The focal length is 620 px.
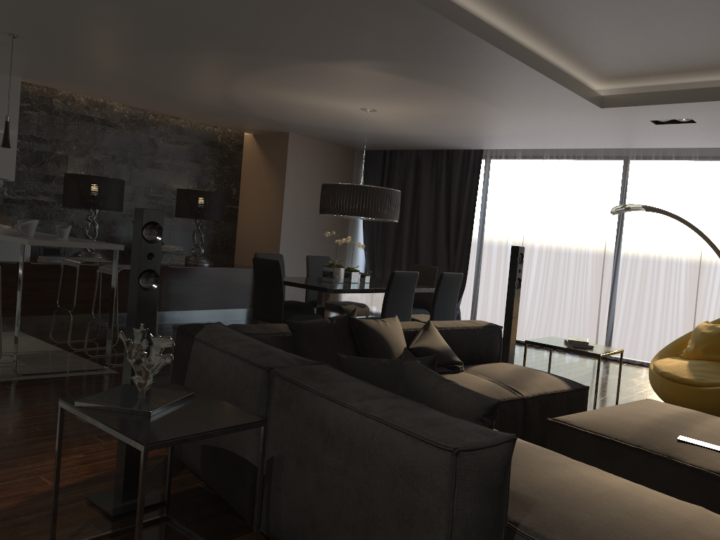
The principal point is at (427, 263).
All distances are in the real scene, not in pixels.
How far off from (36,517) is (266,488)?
0.95 meters

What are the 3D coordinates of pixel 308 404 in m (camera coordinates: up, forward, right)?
(-0.51, 2.24, -0.43)

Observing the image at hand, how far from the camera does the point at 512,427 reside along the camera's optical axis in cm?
352

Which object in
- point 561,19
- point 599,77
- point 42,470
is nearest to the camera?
point 42,470

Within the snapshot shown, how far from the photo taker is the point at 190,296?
7468 millimetres

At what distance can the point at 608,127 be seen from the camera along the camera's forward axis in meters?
6.00

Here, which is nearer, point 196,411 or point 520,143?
point 196,411

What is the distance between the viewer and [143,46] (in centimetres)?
463

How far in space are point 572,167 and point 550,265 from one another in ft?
4.20

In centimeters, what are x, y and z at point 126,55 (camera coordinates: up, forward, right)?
(166, 492, -239)

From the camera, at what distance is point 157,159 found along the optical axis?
7.71 metres

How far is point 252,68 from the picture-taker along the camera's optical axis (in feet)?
16.4

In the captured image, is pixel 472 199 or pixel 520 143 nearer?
pixel 520 143

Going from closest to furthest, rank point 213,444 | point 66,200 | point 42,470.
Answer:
1. point 213,444
2. point 42,470
3. point 66,200

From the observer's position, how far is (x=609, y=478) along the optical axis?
2.34 metres

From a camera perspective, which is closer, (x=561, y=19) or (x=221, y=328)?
(x=221, y=328)

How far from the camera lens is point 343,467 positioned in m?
2.01

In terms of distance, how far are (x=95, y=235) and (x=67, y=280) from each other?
0.71m

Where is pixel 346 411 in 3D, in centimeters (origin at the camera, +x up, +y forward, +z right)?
(-50, 208, -27)

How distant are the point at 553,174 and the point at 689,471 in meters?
5.74

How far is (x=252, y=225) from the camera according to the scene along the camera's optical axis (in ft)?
27.8

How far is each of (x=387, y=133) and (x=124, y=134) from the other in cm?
312

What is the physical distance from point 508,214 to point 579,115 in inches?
112
